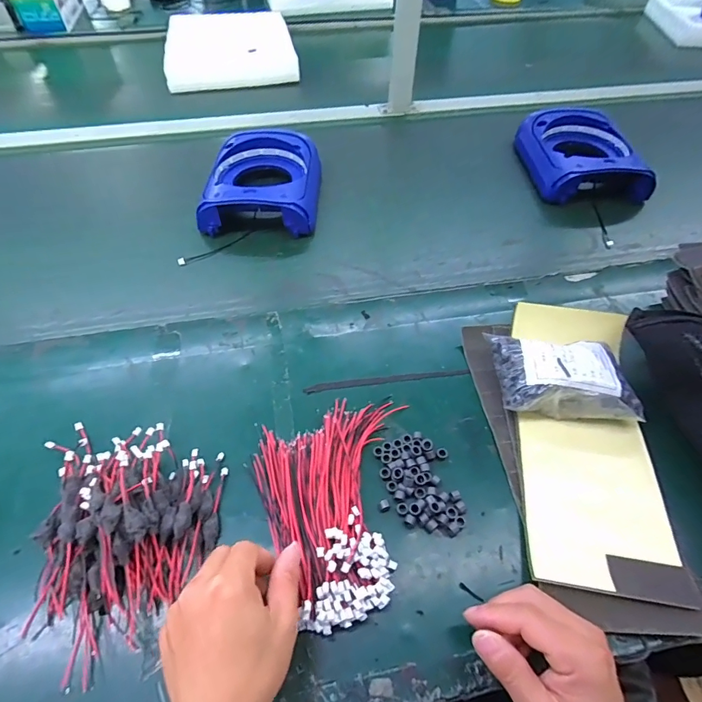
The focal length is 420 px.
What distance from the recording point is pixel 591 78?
1.298m

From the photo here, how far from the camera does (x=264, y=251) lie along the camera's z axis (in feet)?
2.004

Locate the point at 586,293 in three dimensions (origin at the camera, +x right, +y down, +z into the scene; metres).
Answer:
(0.311, -0.077, 0.553)

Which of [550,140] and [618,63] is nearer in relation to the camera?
[550,140]

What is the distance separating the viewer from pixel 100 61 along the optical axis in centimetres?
108.9

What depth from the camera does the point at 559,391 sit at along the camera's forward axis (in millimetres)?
396

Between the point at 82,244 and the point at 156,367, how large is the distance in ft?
0.943

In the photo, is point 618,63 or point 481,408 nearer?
point 481,408

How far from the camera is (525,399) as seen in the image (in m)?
0.401

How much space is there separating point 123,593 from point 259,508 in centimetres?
11.7

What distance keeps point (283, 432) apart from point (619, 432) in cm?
33.6

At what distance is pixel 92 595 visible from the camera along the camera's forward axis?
32.4 centimetres

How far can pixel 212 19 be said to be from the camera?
986 millimetres

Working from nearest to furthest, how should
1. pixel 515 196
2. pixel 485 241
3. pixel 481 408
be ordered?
pixel 481 408 < pixel 485 241 < pixel 515 196

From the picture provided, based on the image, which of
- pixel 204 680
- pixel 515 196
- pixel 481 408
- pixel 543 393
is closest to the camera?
pixel 204 680

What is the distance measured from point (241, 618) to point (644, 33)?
5.146 ft

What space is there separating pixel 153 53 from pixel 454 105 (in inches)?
32.34

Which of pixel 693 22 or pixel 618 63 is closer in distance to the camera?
pixel 693 22

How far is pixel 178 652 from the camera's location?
0.250 metres

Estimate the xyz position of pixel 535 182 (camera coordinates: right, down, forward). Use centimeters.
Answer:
(30.3, -27.7, 68.5)

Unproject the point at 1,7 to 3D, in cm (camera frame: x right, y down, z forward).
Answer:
(-81.6, -80.2, 97.5)

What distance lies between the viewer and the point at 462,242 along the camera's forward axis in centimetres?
62.1

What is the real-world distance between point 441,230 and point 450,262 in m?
0.069
